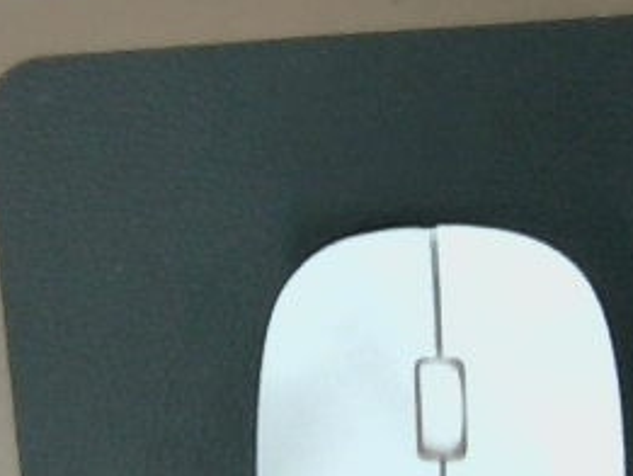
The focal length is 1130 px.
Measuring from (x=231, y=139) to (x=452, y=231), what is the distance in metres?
0.041

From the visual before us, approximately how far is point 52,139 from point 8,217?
1.5cm

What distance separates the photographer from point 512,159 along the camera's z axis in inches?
7.47

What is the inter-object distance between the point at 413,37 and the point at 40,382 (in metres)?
0.087

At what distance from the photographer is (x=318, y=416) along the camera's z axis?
0.180 meters

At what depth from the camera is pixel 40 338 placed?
0.195 metres

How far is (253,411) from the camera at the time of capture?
0.195m

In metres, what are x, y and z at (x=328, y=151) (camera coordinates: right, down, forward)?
(0.002, -0.015, 0.190)

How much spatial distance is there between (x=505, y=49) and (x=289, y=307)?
56mm

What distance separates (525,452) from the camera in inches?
6.98

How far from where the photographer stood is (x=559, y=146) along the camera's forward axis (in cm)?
18.9

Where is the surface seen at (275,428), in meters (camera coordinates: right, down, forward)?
(-0.007, 0.031, 0.181)

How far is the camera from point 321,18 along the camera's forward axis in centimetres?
18.9

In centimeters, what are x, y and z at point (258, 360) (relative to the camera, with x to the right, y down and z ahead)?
(-1.0, 2.1, 19.4)

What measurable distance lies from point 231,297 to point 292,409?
24 mm

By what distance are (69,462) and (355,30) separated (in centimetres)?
8.9

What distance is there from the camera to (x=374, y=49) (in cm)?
18.8

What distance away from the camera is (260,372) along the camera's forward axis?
0.194m
